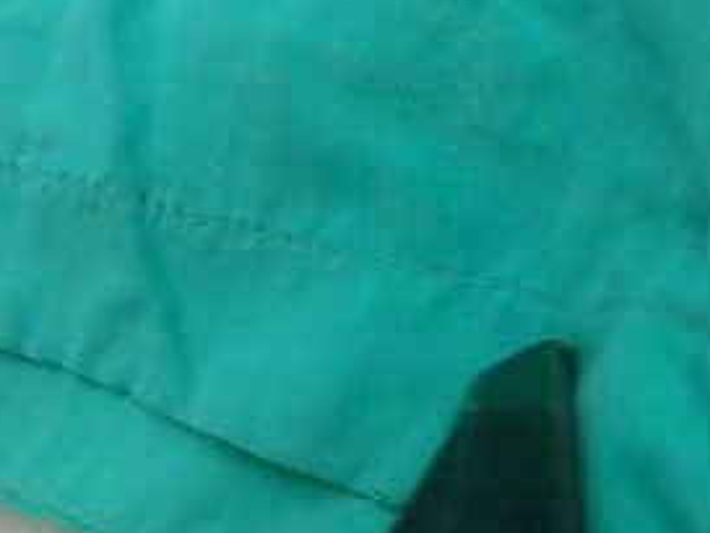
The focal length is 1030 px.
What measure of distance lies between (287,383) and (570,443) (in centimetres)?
4.0

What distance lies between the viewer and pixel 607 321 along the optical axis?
0.275 feet

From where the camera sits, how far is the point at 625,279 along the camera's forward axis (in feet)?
0.28

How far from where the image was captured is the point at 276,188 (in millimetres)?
108

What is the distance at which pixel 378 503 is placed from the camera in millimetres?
97

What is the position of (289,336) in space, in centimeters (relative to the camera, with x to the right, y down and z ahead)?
(-0.6, 0.7, 10.5)

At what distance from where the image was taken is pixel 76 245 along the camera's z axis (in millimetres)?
117

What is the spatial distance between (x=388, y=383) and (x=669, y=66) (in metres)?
0.04

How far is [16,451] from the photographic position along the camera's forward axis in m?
0.12

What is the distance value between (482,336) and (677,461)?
0.03m

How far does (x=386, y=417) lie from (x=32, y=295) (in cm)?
4.4

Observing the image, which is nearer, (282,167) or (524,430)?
(524,430)

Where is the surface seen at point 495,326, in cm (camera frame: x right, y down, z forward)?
(1.3, 0.6, 9.6)

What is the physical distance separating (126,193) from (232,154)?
13mm

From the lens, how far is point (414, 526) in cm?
6.6

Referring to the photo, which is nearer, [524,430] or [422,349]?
[524,430]

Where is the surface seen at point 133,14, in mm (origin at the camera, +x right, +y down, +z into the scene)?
(-24, -28, 119)

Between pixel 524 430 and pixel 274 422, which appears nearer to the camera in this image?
pixel 524 430

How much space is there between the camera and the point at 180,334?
0.360 feet

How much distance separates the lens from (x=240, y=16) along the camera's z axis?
112 millimetres
